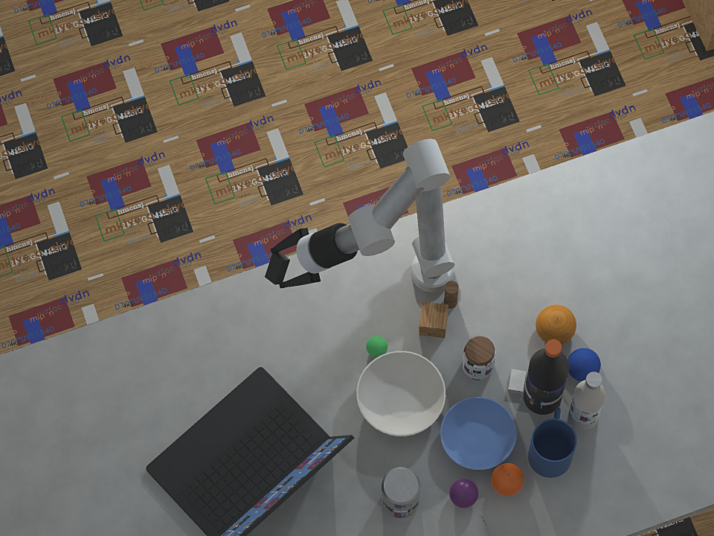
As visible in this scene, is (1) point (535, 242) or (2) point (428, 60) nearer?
(1) point (535, 242)

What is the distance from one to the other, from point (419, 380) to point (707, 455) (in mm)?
584

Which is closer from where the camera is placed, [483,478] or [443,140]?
[483,478]

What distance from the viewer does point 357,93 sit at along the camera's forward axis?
17.055 feet

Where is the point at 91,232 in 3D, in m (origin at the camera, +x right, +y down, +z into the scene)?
(-0.641, -0.085, 5.075)

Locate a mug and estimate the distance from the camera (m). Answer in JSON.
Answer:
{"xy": [552, 447], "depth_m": 4.128}

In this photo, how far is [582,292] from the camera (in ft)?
13.936

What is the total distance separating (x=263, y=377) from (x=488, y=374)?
0.445 meters

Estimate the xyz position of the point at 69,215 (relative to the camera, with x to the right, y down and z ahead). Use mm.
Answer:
(-695, -127, 5092)

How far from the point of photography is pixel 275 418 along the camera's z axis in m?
4.149

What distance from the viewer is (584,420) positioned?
408.1cm

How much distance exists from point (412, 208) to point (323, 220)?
216 mm

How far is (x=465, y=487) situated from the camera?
13.279 ft

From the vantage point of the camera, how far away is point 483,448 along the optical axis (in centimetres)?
412.9

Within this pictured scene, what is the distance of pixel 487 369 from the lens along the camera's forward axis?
4.131 meters

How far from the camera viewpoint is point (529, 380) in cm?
403.1

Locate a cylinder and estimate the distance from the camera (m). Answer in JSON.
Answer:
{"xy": [451, 294], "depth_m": 4.163}

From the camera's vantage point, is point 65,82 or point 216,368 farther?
point 65,82

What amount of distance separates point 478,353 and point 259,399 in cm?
44.3
